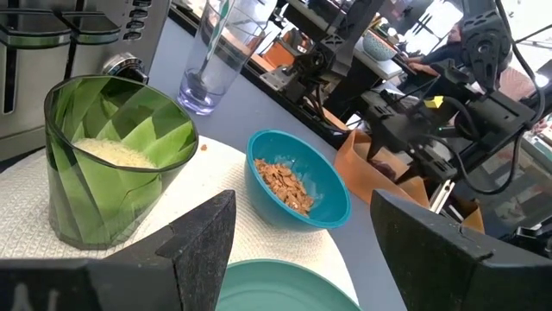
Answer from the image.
Would cropping away the right half of the photo leave the cup in it?
[A] yes
[B] no
[A] yes
Which side edge of the frame is the cup farthest from: right or left?
[A] right
[B] left
[A] right
